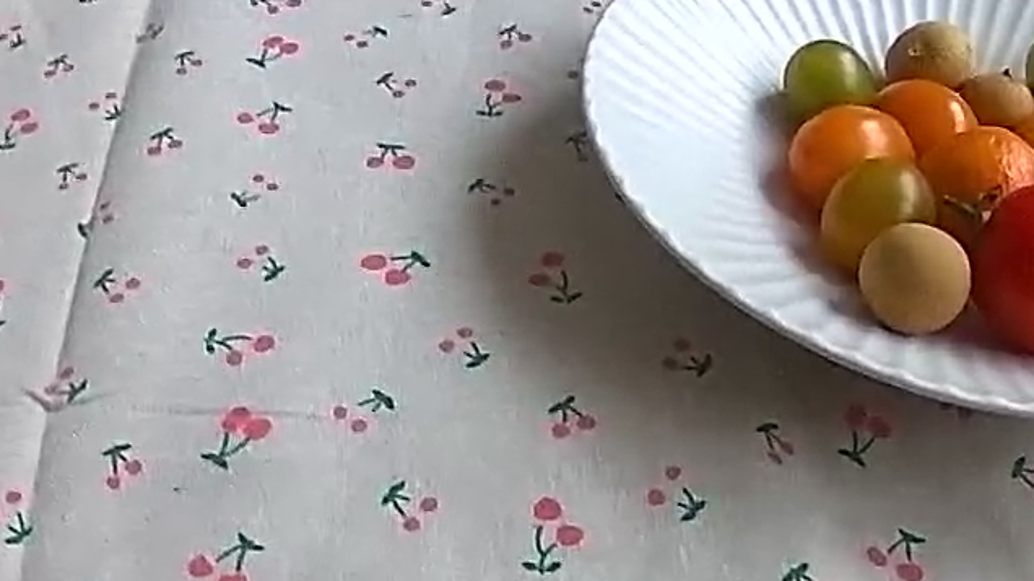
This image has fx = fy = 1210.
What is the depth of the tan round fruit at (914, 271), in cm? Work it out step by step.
Physical size ≈ 2.5 cm
Endpoints: (914, 223), (914, 334)
Size in pixels = 334 − 223 = 111 px
Depth = focal length × physical size ÷ size in pixels = 1210 × 2.5 ÷ 111 = 27.3 cm
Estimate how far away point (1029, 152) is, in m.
0.287
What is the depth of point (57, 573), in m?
0.253
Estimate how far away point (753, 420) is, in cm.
28.1
